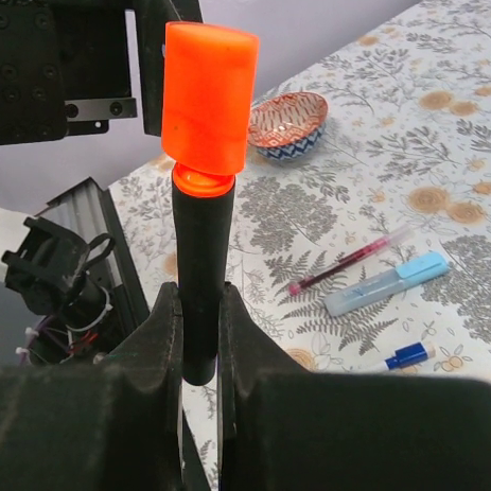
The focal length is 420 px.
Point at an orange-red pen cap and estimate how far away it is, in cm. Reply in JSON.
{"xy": [211, 60], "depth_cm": 8.4}
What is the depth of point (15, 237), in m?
0.430
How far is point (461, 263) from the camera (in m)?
0.391
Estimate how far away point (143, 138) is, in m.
0.748
